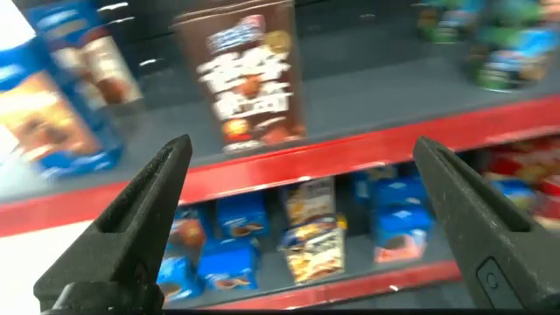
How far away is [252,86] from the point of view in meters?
0.267

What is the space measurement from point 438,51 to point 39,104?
0.500m

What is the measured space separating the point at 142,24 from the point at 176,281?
47.3 cm

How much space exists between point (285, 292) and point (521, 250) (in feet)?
1.897

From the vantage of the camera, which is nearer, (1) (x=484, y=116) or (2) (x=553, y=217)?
(1) (x=484, y=116)

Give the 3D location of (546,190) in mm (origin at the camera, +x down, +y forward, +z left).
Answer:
(61, 592, -558)

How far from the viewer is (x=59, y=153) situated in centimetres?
31.3

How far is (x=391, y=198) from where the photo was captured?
1.895ft

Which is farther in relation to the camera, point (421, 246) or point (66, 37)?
point (421, 246)

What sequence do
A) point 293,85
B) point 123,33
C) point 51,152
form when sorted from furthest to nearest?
1. point 123,33
2. point 51,152
3. point 293,85

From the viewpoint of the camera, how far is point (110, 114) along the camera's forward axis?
16.67 inches

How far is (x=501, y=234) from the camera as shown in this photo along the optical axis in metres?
0.075

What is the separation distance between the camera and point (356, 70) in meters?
0.410

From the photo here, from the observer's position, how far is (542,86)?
0.336m

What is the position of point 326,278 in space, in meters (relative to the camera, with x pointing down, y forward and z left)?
(0.244, 0.592, -0.098)

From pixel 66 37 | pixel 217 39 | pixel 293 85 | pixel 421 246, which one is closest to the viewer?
pixel 217 39

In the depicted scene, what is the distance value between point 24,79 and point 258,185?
0.242 m

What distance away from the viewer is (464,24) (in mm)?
406

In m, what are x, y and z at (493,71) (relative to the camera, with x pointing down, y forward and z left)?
(-0.103, 0.325, -0.246)

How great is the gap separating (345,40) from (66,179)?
454 mm

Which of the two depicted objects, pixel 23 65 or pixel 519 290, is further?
pixel 23 65

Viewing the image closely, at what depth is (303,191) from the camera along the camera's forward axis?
1.980ft

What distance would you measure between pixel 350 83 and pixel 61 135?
34.7 cm
